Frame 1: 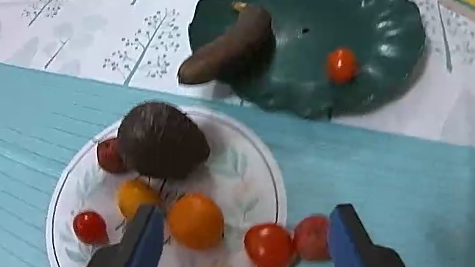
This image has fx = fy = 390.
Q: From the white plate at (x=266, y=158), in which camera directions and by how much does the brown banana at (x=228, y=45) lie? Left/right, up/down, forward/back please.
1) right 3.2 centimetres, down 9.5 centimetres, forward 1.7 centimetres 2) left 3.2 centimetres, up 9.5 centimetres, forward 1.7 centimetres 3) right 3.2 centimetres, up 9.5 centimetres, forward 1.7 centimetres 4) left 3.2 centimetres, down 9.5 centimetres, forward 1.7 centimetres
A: 2)
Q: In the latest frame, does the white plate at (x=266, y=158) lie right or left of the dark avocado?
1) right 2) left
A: 1)
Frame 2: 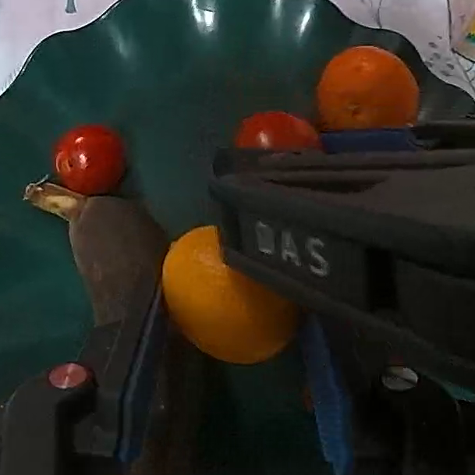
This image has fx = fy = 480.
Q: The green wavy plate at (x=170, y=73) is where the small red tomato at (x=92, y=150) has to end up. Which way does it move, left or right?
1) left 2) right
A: 2)
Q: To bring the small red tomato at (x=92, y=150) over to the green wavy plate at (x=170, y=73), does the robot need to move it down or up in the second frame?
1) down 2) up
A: 2)
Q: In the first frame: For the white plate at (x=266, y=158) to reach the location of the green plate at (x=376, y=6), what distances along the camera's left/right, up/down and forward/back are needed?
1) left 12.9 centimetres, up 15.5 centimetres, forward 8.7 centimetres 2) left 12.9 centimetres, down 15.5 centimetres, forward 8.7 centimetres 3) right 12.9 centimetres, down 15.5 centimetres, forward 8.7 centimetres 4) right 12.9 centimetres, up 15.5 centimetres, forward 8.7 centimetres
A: 4)
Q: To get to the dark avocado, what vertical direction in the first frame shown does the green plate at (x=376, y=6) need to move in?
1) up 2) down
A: 2)
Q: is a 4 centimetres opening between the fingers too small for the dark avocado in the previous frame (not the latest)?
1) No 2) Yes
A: 2)
